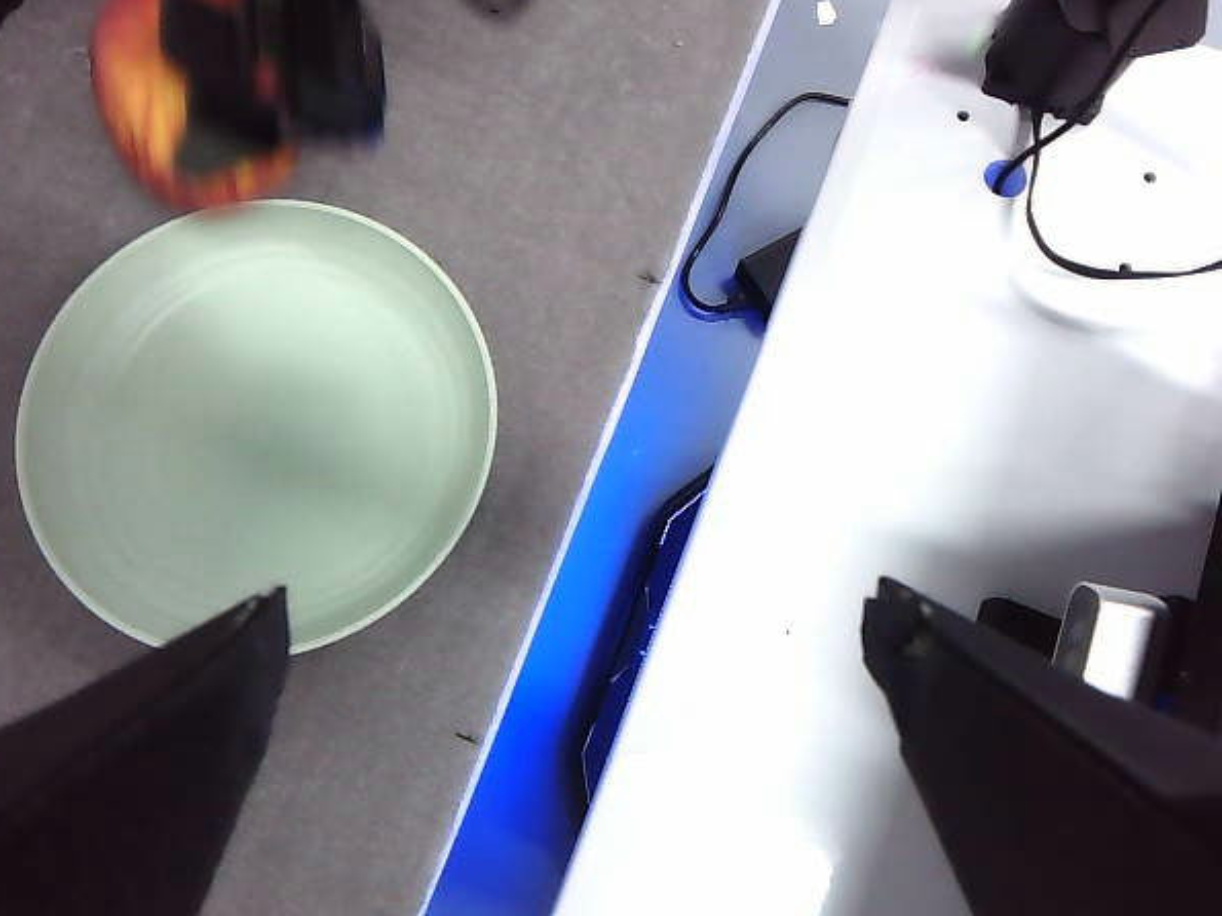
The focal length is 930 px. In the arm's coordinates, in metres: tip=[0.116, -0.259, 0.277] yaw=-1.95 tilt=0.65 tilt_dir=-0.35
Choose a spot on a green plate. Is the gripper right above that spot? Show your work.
Green plate: at (257, 411)
Spot straight below the gripper: (595, 676)
Gap right in the picture ≈ -0.150 m
Gap up in the picture ≈ 0.116 m
Picture right, in the arm's axes = (cos(yaw), sin(yaw)) = (cos(-1.95), sin(-1.95)) = (-0.370, -0.929)
Picture up, in the arm's axes = (-sin(yaw), cos(yaw)) = (0.929, -0.370)
Move = gap right · picture right + gap up · picture up = -0.150 · (-0.370, -0.929) + 0.116 · (0.929, -0.370) = (0.163, 0.096) m
New position = tip + move = (0.116, -0.259) + (0.163, 0.096) = (0.279, -0.163) m
Distance to move = √(0.163² + 0.096²) = 0.189 m
Lined up (within 0.02 m)? 0.189 ≥ 0.02, so no
